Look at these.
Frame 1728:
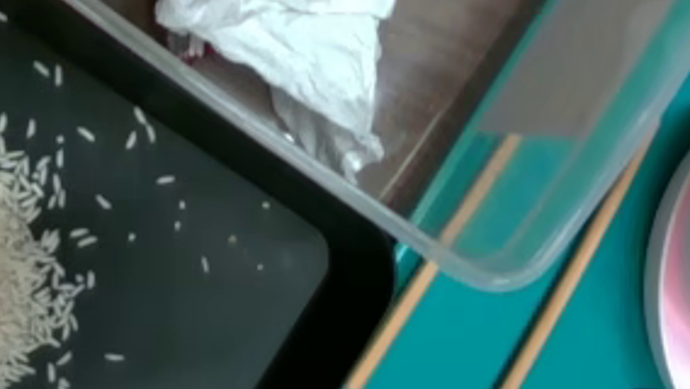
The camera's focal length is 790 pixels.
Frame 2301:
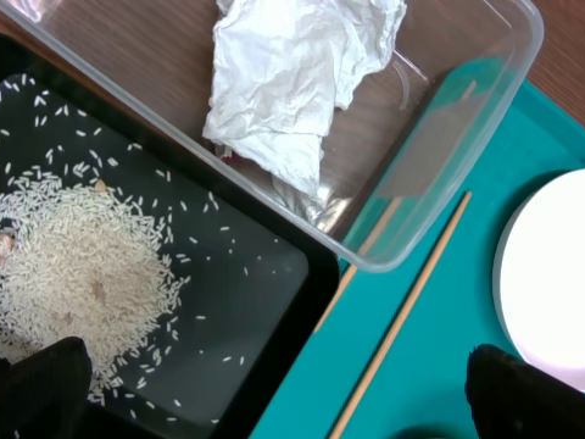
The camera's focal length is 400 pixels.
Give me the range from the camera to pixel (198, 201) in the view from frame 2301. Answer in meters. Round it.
0.28m
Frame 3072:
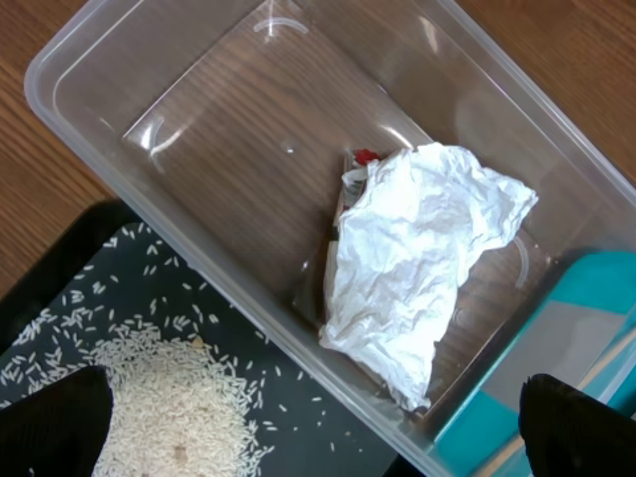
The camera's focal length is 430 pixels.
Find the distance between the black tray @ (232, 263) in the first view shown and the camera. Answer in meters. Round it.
0.29m
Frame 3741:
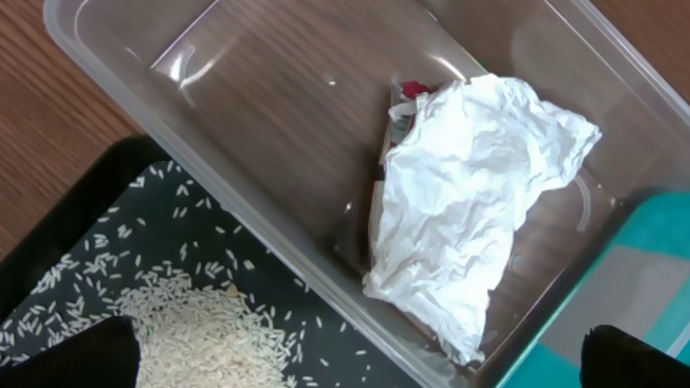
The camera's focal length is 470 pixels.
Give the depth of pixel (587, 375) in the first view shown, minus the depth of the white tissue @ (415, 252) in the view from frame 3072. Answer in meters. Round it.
0.08m
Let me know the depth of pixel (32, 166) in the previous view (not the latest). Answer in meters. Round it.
0.28m
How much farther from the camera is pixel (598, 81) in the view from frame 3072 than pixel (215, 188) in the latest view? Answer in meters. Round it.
0.15m
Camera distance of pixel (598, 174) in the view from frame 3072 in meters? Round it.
0.23m
